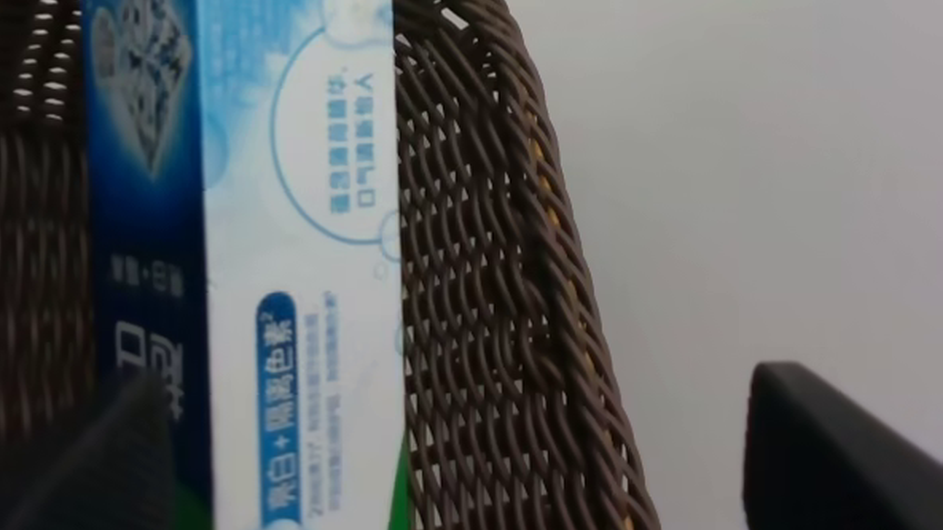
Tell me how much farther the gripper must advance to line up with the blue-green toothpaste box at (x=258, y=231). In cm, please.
4.8 cm in the pointing direction.

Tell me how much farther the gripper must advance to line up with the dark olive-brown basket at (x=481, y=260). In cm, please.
13.9 cm in the pointing direction.

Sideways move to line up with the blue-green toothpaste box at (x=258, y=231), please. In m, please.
Close to 0.034 m to the left.

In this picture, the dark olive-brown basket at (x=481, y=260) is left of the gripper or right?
Going by the photo, right.

